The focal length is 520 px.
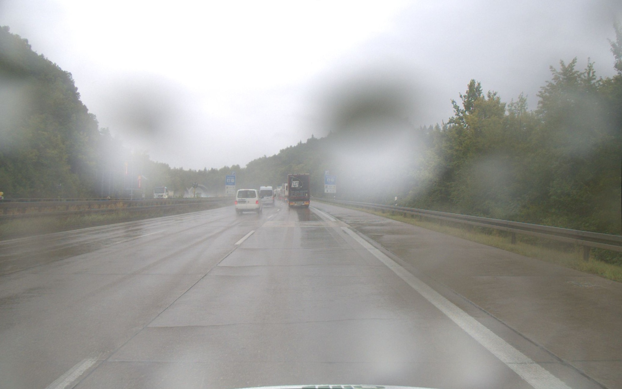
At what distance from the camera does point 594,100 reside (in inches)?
817

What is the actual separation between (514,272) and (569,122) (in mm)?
15380

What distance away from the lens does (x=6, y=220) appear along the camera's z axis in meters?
18.8

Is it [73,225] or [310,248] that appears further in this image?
[310,248]

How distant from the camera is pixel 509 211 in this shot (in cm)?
2486

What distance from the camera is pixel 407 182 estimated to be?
168 ft

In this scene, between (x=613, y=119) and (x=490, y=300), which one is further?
(x=613, y=119)

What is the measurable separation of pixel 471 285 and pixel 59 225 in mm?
19265

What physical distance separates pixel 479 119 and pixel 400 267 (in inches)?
1079

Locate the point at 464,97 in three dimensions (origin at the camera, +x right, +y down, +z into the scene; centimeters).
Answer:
(1134, -687, 4011)

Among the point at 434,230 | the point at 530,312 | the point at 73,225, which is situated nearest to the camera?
the point at 530,312

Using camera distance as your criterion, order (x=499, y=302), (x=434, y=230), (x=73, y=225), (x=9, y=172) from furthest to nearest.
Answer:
(x=9, y=172) → (x=73, y=225) → (x=434, y=230) → (x=499, y=302)

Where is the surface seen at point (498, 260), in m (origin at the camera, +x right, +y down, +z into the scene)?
(4.32, 1.56, 12.37)

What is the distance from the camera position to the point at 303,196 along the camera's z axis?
62.2m

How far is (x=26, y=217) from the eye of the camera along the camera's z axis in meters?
19.8

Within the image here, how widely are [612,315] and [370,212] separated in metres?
35.3

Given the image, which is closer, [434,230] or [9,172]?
[434,230]

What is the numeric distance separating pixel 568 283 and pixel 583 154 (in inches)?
469

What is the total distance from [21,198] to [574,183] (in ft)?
224

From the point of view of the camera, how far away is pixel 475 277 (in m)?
9.69

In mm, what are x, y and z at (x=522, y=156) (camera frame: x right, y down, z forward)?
(9605, -1539, 24393)

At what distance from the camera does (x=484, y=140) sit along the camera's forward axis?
32.5 meters

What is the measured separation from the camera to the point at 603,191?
1798 centimetres
